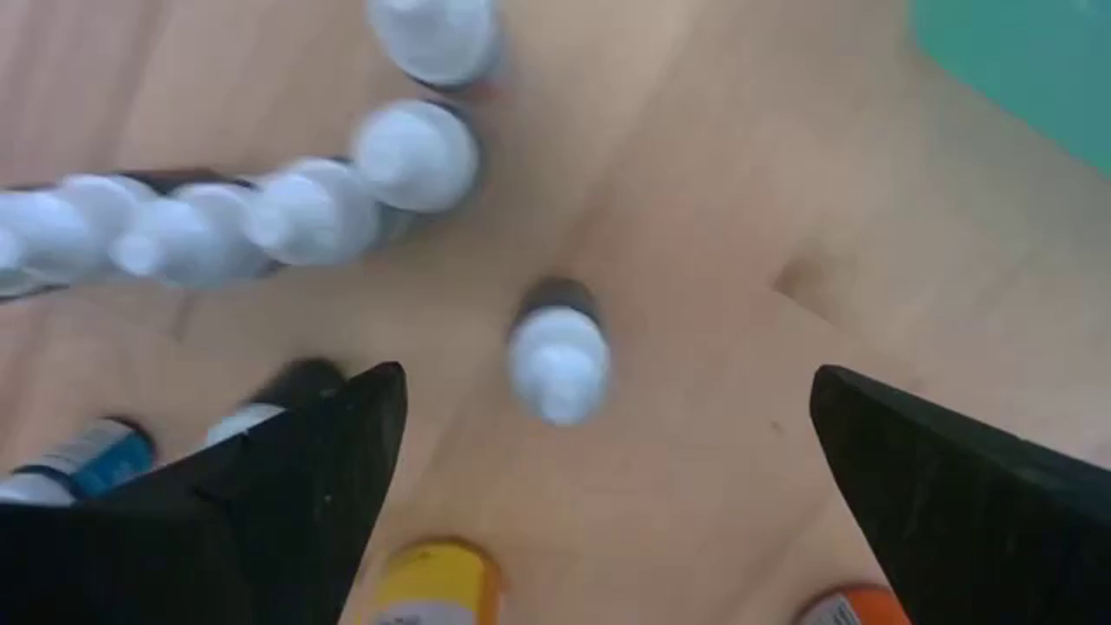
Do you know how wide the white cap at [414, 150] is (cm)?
Looks like 1.9cm.

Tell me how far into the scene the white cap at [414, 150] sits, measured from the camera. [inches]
Its depth is about 3.2in.

